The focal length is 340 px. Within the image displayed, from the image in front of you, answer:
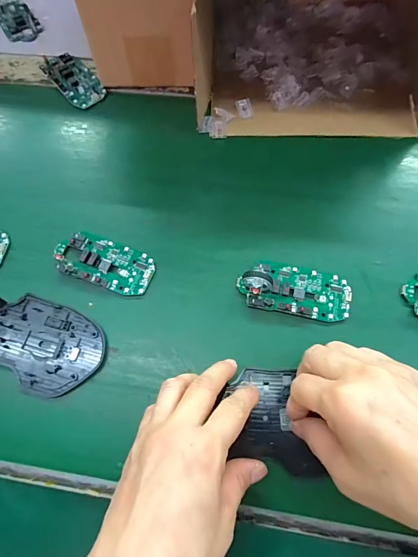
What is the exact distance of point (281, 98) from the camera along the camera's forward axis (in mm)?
373

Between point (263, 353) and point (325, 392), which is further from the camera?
point (263, 353)

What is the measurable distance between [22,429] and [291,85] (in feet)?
1.399

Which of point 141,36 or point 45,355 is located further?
point 141,36

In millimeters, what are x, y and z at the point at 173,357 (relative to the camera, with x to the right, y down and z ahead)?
(-30, 68, 292)

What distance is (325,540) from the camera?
0.243 meters

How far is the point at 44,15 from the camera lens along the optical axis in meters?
0.457

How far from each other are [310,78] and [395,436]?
1.236 feet

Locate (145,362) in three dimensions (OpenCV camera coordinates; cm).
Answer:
(-5.5, 7.2, 29.1)

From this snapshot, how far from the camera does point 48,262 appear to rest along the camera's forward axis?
327mm

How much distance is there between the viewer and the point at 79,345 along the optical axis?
298mm

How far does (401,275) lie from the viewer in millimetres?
308

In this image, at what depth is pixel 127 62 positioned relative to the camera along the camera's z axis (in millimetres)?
373

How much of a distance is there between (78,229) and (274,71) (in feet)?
0.924

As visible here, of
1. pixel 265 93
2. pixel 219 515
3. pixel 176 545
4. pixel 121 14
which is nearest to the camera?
pixel 176 545

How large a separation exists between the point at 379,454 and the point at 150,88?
41.7 centimetres

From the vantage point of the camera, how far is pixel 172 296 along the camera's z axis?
1.023ft

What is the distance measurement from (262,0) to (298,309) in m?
0.396

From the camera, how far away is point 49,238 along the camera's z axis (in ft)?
1.105

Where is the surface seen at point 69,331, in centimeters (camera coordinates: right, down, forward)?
(-12.5, 4.7, 30.3)

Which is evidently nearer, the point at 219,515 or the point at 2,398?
the point at 219,515

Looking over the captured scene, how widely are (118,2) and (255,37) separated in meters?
0.164

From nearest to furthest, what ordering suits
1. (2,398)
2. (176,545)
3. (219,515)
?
1. (176,545)
2. (219,515)
3. (2,398)
